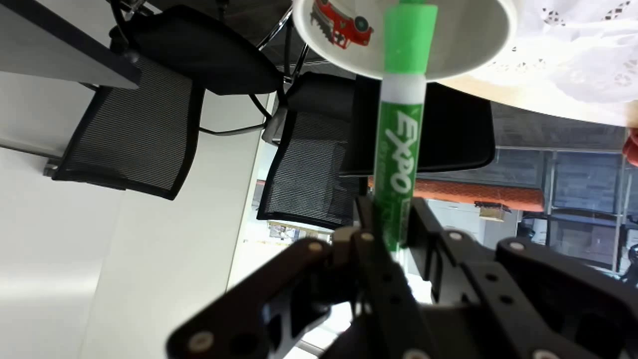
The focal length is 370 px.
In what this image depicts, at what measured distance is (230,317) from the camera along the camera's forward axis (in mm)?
89

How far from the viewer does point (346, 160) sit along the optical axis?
0.830 m

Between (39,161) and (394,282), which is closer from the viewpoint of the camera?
(394,282)

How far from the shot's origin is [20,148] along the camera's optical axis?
4.313ft

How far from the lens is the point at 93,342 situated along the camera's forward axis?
1.665 meters

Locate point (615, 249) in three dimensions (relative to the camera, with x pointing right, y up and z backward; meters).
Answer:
(2.798, -0.657, -3.501)

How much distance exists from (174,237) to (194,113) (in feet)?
2.464

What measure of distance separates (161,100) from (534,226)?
400.8 cm

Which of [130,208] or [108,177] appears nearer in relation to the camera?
[108,177]

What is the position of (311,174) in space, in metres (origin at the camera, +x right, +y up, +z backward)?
(-0.050, 0.026, -1.703)

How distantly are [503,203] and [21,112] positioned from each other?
12.353 ft

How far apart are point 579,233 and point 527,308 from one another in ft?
14.567

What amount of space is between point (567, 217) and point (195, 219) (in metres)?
3.659

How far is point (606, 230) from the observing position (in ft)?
11.659

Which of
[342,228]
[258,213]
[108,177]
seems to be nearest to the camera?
[342,228]

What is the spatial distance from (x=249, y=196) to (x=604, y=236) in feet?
11.294

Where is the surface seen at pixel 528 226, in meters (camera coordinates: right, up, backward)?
(2.296, -0.509, -4.075)

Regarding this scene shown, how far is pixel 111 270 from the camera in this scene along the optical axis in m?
1.699

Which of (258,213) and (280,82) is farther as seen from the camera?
(258,213)

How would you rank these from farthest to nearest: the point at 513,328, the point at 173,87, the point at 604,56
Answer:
the point at 173,87
the point at 604,56
the point at 513,328

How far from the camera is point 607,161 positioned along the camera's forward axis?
357.5cm

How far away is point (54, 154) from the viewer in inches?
55.31

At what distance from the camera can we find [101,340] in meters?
1.697
